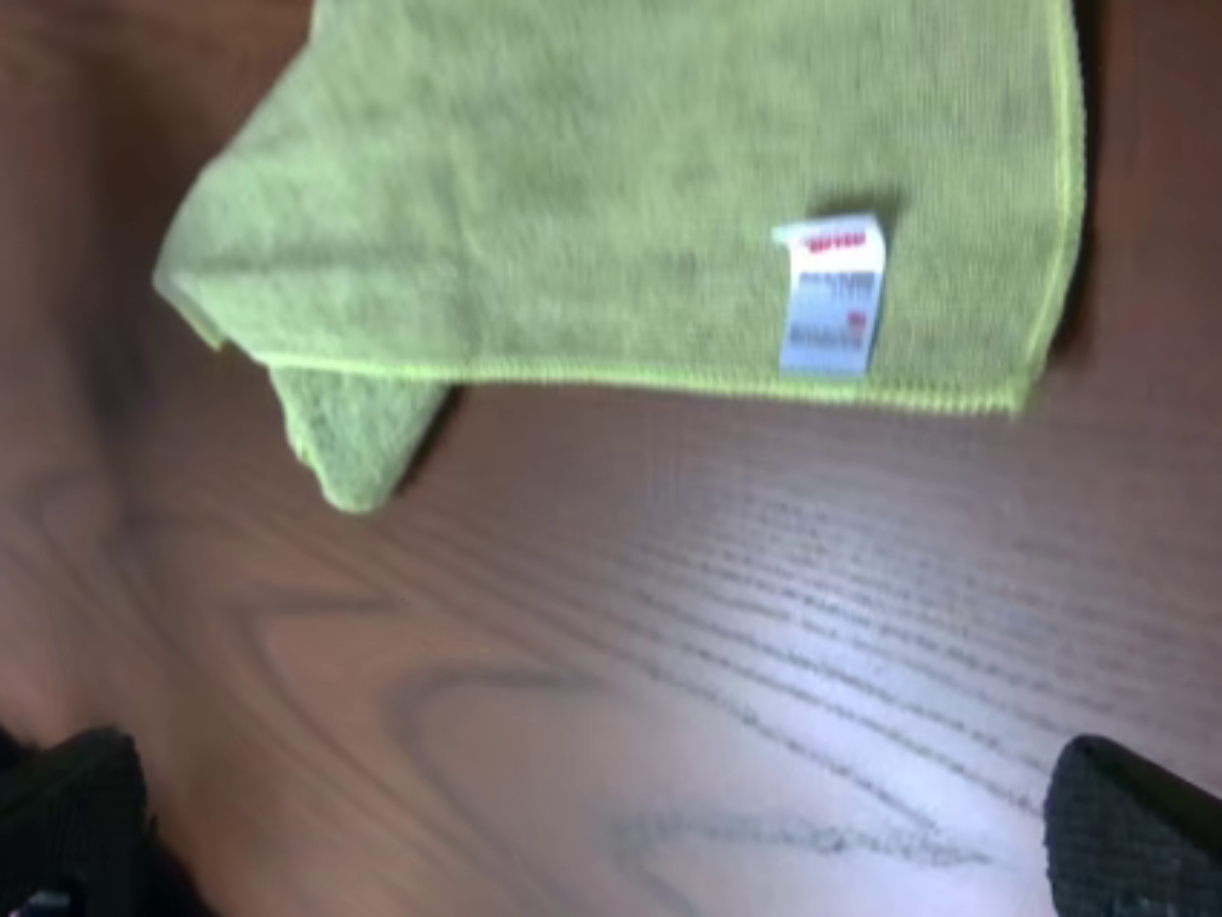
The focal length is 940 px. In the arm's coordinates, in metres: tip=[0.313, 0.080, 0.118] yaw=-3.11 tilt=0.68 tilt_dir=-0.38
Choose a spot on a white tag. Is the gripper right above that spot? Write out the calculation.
White tag: pixel (835, 248)
Spot straight below the gripper: (950, 546)
Gap right in the image: about -0.027 m
Gap up in the image: about 0.062 m
Image right, in the arm's axes = (cos(yaw), sin(yaw)) = (cos(-3.11), sin(-3.11)) = (-1.000, -0.032)
Image up, in the arm's axes = (-sin(yaw), cos(yaw)) = (0.032, -1.000)
Move = gap right * image right + gap up * image up = -0.027 * (-1.000, -0.032) + 0.062 * (0.032, -1.000) = (0.029, -0.061) m
New position = tip + move = (0.313, 0.080) + (0.029, -0.061) = (0.342, 0.019) m
Distance to move = sqrt(0.029^2 + (-0.061)^2) = 0.068 m
Lined up (within 0.02 m)? 0.068 >= 0.02, so no
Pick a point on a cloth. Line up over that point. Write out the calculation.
Cloth: pixel (533, 142)
Spot straight below the gripper: (950, 546)
Gap right in the image: about -0.106 m
Gap up in the image: about 0.090 m
Image right, in the arm's axes = (cos(yaw), sin(yaw)) = (cos(-3.11), sin(-3.11)) = (-1.000, -0.032)
Image up, in the arm's axes = (-sin(yaw), cos(yaw)) = (0.032, -1.000)
Move = gap right * image right + gap up * image up = -0.106 * (-1.000, -0.032) + 0.090 * (0.032, -1.000) = (0.109, -0.087) m
New position = tip + move = (0.313, 0.080) + (0.109, -0.087) = (0.422, -0.007) m
Distance to move = sqrt(0.109^2 + (-0.087)^2) = 0.139 m
Lined up to begin with (within 0.02 m)? 0.139 >= 0.02, so no
